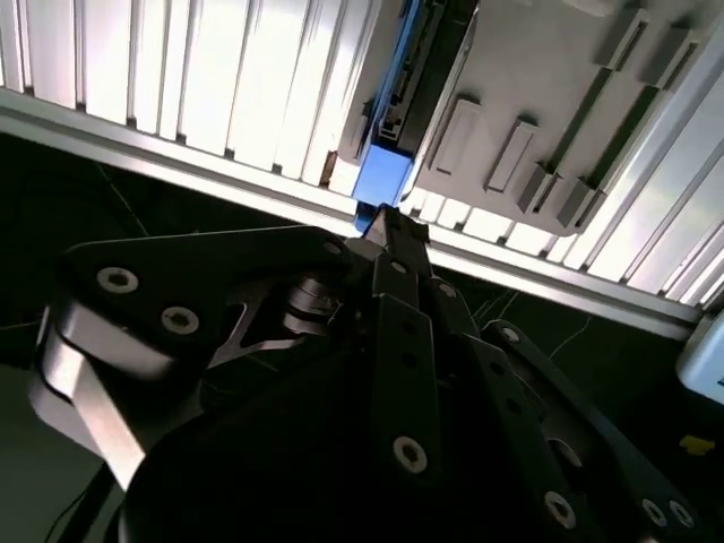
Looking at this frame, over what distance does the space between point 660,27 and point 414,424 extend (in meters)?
0.341

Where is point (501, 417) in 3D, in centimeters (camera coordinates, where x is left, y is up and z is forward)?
(-2.5, -2.7, 7.9)

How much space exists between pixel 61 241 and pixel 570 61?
149.8cm

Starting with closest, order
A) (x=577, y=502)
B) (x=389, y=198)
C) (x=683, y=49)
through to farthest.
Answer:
(x=577, y=502), (x=389, y=198), (x=683, y=49)

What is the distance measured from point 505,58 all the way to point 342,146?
0.131 m

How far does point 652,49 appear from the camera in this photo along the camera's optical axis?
0.295 m

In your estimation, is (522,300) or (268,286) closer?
(268,286)

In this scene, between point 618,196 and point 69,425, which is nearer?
point 69,425

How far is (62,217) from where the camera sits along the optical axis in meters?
1.322

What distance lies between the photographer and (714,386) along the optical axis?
0.406 meters

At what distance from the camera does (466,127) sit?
0.325 m

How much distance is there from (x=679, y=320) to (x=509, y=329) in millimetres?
393

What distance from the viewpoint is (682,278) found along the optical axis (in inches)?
15.44

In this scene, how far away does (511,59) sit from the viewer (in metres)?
0.306

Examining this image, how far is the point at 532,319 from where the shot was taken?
1.467 m

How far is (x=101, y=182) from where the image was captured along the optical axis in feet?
4.137

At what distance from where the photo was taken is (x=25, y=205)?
130.8 centimetres

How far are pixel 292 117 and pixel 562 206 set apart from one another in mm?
223

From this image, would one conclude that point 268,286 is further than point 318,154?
No

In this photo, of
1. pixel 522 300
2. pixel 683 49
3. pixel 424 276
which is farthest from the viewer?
pixel 522 300

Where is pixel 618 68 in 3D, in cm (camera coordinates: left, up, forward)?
(-16.9, 13.2, 29.1)

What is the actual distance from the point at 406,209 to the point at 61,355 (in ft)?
1.053

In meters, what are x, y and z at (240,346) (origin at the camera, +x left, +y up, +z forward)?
(0.027, -0.018, 0.102)
